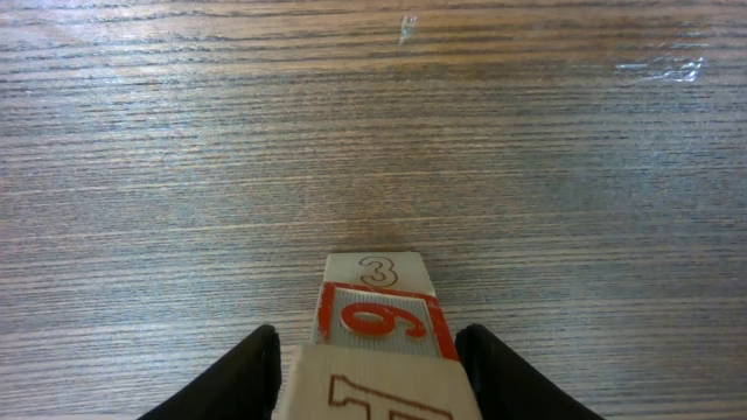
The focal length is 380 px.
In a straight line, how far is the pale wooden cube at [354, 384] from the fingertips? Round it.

Roughly 0.04 m.

